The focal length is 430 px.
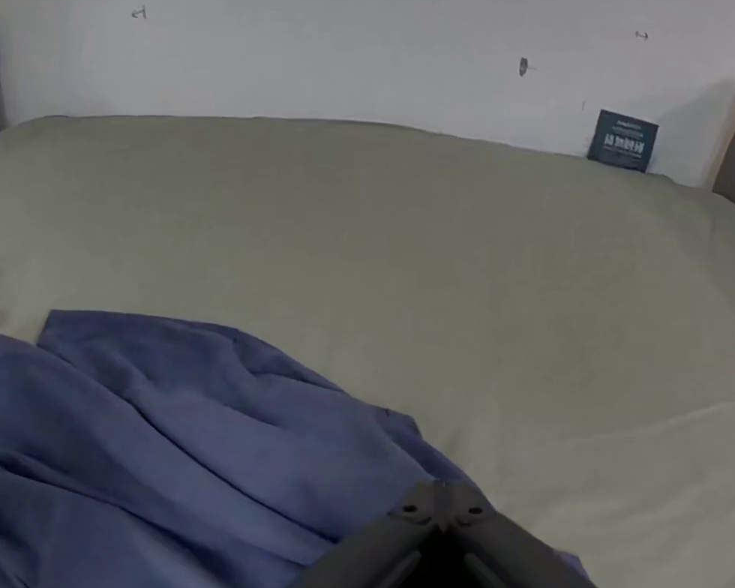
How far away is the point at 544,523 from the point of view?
0.826ft

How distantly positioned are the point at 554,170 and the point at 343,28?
0.580m

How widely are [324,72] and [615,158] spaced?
77.7 cm

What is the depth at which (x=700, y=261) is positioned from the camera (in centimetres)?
53.1

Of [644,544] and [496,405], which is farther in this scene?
[496,405]

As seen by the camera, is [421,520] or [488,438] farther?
[488,438]

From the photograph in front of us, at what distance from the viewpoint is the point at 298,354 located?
0.371 m

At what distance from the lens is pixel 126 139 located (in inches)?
32.70

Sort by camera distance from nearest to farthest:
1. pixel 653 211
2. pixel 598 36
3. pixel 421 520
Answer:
pixel 421 520 < pixel 653 211 < pixel 598 36

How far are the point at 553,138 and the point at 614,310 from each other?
693mm

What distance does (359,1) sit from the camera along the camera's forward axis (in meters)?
0.828

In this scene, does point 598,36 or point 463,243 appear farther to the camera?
point 598,36

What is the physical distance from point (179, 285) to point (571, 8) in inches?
38.27

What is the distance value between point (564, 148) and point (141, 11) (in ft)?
3.857

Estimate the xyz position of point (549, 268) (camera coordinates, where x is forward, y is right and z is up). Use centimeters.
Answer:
(49.6, 22.5, 3.2)

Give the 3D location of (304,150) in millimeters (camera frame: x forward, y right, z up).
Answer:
(774, -124, 267)

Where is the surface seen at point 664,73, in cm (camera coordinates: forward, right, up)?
(79.3, 71.5, 56.7)

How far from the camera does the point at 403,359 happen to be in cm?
37.1

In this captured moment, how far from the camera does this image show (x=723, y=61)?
0.721m

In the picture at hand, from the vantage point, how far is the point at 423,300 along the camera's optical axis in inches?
17.17

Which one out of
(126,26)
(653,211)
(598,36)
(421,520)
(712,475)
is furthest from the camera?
(126,26)

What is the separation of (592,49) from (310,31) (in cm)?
66.8

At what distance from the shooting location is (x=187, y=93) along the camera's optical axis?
100.0 centimetres
